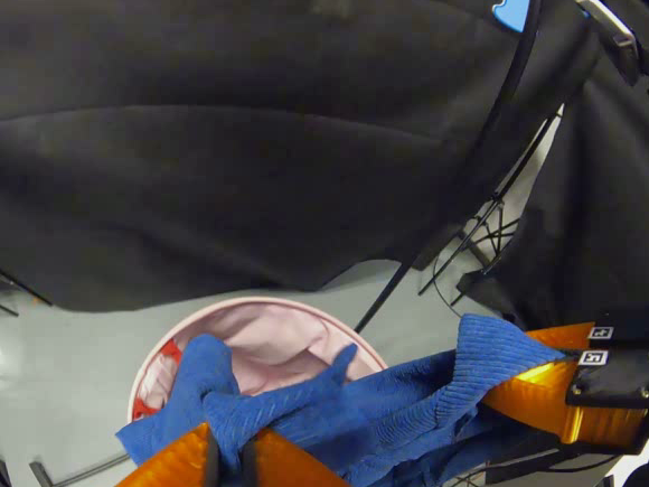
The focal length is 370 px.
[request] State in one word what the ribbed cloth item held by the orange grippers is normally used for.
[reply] Wearing
[request] Estimate, in the real 3D scene, the distance from the spot at (314, 96) to the grey floor @ (54, 386).
[reply] 0.897 m.
[request] The spot at (96, 414) to the spot at (405, 184), how far?
[reply] 0.908 m.
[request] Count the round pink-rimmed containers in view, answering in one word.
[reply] One
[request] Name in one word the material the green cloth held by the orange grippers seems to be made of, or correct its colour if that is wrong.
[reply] Blue
[request] Tell me the distance between the spot at (321, 247) and the spot at (321, 263).
[reply] 0.056 m.
